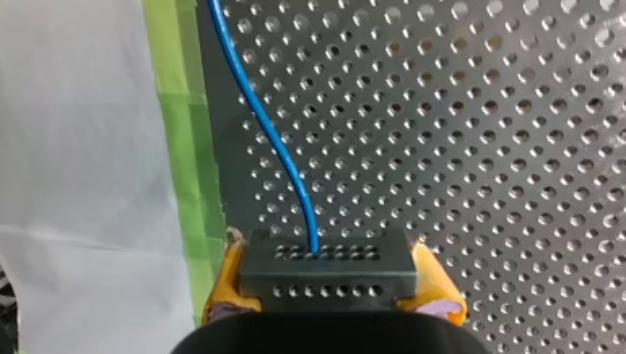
**Question:** Find the depth of pixel (64, 299).
**Answer:** 21.2 inches

**Question:** Which has the larger depth value, the connector at pixel (327, 271) or the bench at pixel (499, 148)?
**Answer:** The bench

**Question:** I'd like the distance from the camera to the white sheet at pixel (62, 148).
**Answer:** 17.6 inches

**Question:** Measure how far the connector at pixel (327, 271) and the bench at pixel (499, 148) are from each other.
**Answer:** 9.6 inches

**Question:** Pixel (195, 12) and pixel (60, 341): which is further from the camera?
**Answer:** Pixel (60, 341)

**Question:** Give me the range from the camera to pixel (472, 328).
**Answer:** 15.3 inches

